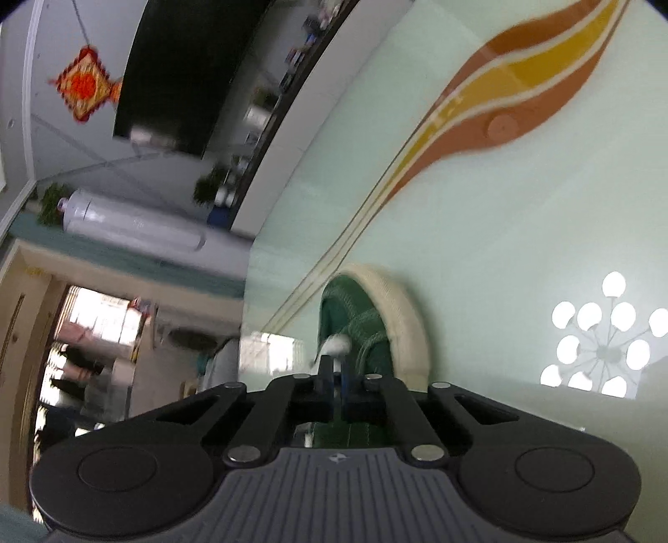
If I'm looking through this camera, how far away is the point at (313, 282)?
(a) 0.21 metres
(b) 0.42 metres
b
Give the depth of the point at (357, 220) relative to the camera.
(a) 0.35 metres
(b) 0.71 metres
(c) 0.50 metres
a
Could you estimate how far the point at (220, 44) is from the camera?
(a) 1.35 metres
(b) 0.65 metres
a
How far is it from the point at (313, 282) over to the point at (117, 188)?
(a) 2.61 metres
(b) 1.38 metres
a
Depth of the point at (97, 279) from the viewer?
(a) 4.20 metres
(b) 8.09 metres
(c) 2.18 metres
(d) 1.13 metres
c
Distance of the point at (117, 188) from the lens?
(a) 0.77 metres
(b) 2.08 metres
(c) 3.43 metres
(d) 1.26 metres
b
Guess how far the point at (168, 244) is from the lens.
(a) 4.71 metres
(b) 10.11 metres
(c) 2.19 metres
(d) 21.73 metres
c
